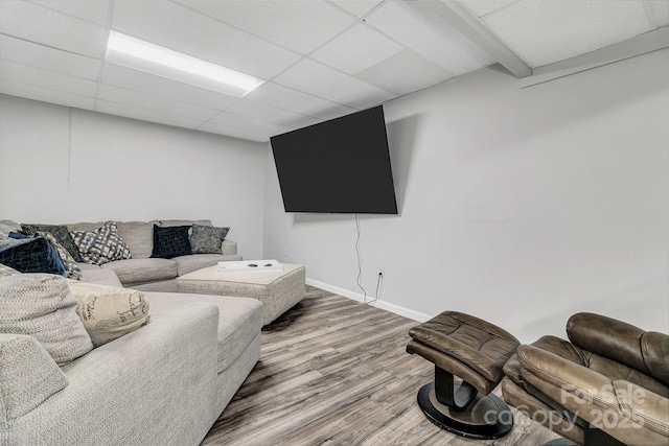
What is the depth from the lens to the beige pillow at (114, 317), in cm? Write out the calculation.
Edges: (77, 313), (149, 313)
Real size across the line of sight ≈ 27.0 cm
Apparent size = 149 − 77 = 72 px
Focal length ≈ 300 px
Distance = focal length × real size / apparent size = 300 × 27.0 / 72 = 112.5 cm
